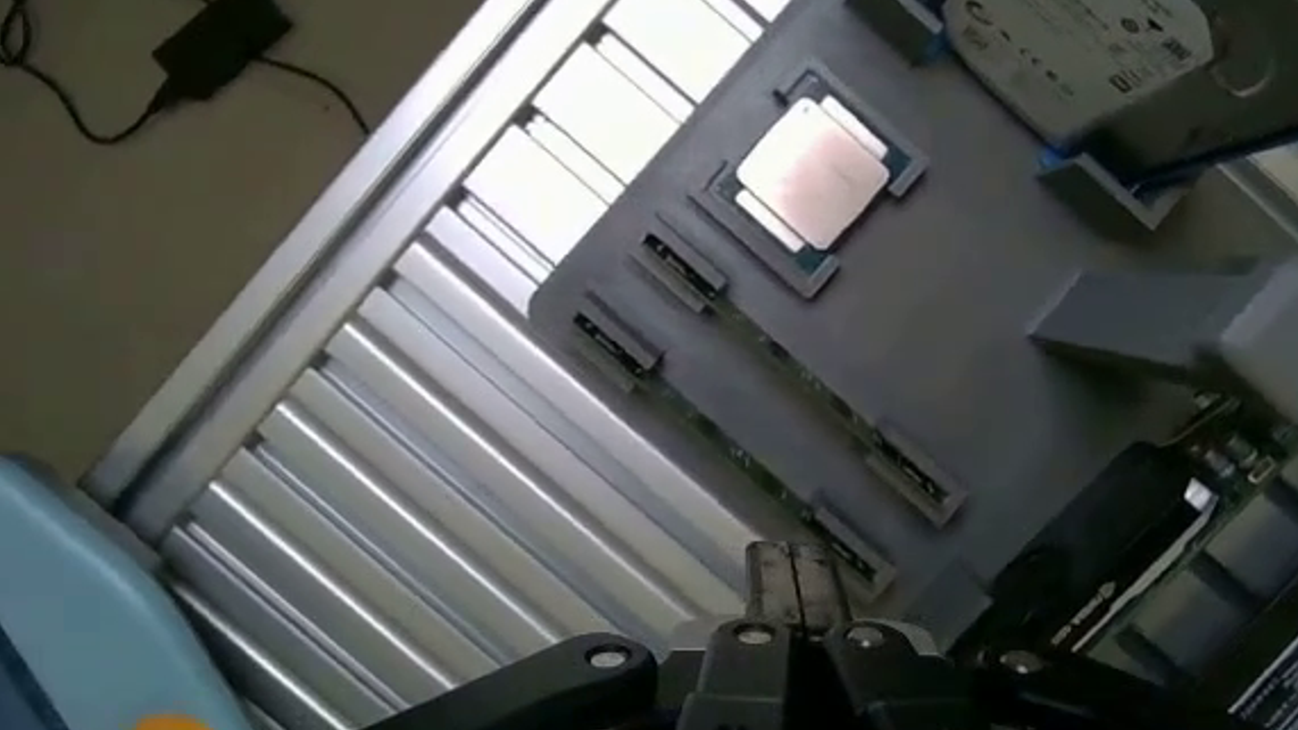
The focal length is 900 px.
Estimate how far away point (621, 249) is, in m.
0.33
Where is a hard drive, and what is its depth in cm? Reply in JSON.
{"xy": [1151, 19], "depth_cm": 21.5}
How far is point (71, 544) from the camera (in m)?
0.29
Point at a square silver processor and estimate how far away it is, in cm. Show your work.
Pixel: (817, 169)
Endpoints: (777, 217), (857, 122)
Apparent span = √((857 − 777)² + (217 − 122)²) = 124 px
True span ≈ 4.3 cm
Depth = focal length × true span ÷ apparent span = 900 × 4.3 ÷ 124 = 31.2 cm
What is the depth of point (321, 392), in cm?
33.6
